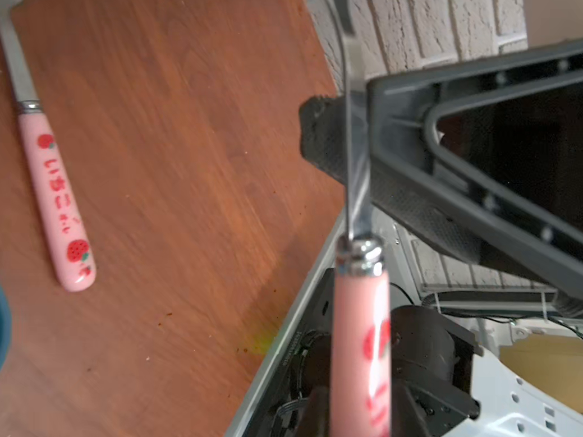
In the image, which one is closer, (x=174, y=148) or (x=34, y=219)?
(x=34, y=219)

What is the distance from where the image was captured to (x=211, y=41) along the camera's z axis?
280 mm

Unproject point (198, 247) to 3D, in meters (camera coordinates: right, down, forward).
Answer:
(-0.059, 0.017, 0.272)

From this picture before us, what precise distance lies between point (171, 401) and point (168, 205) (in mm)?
111

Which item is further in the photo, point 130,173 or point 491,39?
point 491,39

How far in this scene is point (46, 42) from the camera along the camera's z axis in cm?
19.8

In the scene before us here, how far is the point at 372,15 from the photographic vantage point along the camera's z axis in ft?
1.419

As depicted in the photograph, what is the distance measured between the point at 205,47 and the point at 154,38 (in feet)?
0.131

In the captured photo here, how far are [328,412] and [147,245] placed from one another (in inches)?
7.49

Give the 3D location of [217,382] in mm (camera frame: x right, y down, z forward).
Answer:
(-47, 104, 286)

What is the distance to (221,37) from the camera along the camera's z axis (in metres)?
0.287

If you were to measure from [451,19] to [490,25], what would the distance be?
1.79 inches

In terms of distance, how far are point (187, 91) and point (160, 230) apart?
0.287 ft

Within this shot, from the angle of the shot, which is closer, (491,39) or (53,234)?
(53,234)

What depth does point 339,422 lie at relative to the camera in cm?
7.0

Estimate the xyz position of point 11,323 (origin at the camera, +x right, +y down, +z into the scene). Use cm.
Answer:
(-11.6, 4.0, 19.2)

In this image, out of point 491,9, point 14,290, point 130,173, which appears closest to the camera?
point 14,290

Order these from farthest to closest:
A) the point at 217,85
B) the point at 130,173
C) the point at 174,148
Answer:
the point at 217,85, the point at 174,148, the point at 130,173

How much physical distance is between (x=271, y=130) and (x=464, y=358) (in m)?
0.245

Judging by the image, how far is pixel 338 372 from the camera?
0.075 metres

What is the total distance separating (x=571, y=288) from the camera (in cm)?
8.6

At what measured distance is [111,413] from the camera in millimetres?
229

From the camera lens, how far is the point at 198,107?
0.887 feet
